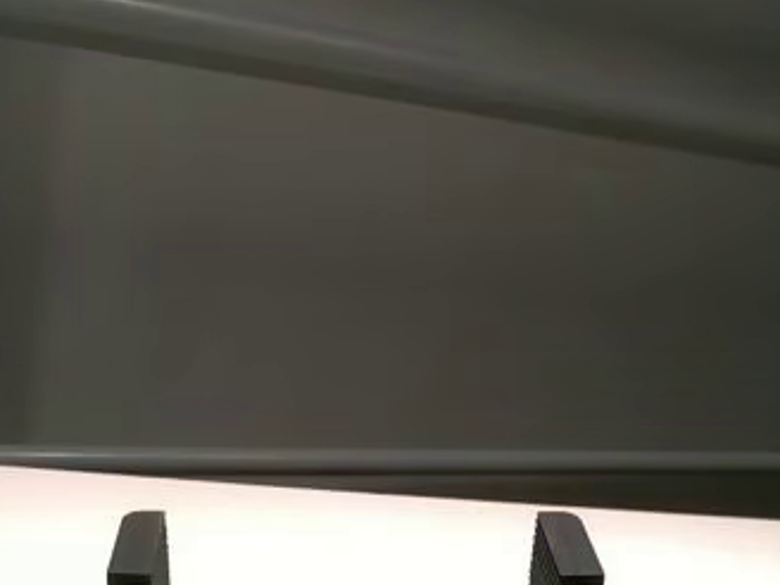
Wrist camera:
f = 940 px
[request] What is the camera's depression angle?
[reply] ~14°
